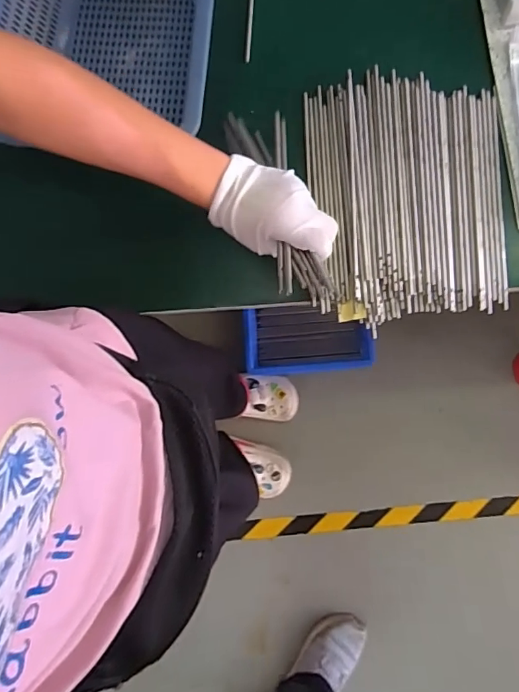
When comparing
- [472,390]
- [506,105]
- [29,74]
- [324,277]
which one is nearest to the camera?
[29,74]

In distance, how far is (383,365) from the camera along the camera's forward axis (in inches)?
45.12

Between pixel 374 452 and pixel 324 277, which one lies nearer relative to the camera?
pixel 324 277

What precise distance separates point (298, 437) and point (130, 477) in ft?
2.714

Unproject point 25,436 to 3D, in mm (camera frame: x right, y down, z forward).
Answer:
(-102, 35, 250)

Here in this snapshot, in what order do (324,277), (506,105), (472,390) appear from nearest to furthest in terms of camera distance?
(324,277)
(506,105)
(472,390)

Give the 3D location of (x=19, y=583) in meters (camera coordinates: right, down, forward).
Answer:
(-0.105, 0.102, 0.269)

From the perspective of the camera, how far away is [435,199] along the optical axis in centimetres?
47.0

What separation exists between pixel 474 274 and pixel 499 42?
29.0 centimetres

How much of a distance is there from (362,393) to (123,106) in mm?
928

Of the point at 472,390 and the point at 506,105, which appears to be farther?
the point at 472,390

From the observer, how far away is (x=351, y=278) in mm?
485

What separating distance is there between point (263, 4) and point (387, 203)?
41.8 cm

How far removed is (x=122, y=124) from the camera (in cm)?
33.4

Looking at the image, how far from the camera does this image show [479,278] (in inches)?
18.32

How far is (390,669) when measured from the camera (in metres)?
1.542

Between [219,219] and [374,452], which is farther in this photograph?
[374,452]

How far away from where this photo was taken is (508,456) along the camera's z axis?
3.489ft

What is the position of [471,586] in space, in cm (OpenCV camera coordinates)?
(70.5, 73.4, 159.9)

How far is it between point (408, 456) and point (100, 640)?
0.851m

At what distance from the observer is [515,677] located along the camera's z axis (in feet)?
4.620

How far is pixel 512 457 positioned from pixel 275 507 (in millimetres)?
561

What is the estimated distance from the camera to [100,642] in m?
0.397
